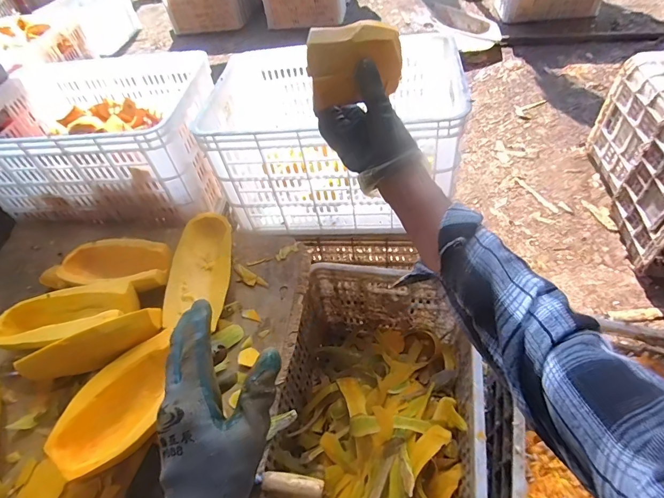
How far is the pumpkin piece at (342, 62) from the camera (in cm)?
43.6
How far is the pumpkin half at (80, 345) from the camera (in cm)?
58.8
